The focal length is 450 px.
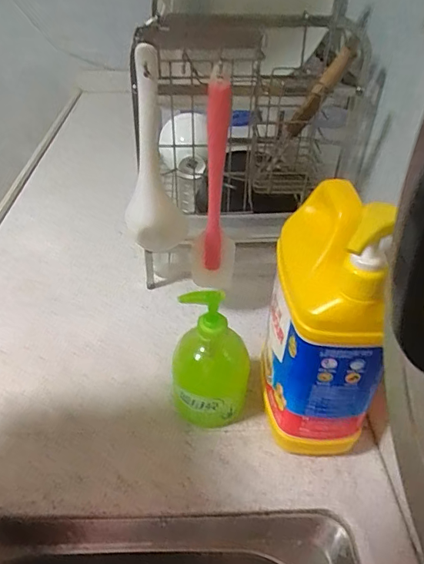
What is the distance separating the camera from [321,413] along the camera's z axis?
1.357 feet

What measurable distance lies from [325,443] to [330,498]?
5.1 cm

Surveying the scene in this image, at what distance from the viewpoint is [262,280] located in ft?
2.31

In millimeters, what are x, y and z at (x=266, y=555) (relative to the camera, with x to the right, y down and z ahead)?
(53, 267, 434)

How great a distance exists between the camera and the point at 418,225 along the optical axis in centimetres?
11.3

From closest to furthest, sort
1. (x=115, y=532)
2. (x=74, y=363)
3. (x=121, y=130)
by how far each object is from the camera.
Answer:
(x=115, y=532) → (x=74, y=363) → (x=121, y=130)

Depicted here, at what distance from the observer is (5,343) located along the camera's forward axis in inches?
22.80

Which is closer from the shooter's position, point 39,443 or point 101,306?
point 39,443

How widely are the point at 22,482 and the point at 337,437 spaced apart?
0.31m

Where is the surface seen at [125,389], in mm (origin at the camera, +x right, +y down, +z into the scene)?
(-102, 128, 528)

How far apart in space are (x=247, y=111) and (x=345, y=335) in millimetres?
326

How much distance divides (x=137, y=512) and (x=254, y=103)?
1.495 feet

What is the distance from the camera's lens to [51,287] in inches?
26.54

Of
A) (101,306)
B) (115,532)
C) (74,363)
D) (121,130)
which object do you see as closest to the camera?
(115,532)

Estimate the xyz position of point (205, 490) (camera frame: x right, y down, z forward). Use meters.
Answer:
(-0.007, 0.203, 0.433)

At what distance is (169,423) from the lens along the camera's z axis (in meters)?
0.49

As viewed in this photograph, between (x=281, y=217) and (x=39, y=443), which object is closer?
(x=39, y=443)

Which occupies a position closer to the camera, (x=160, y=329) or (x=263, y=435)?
(x=263, y=435)

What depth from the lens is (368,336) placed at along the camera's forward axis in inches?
13.71

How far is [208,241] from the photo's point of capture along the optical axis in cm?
54.3

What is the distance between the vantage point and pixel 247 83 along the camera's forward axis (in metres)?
0.49

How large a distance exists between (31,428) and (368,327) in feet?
1.20

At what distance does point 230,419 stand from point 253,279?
0.27m
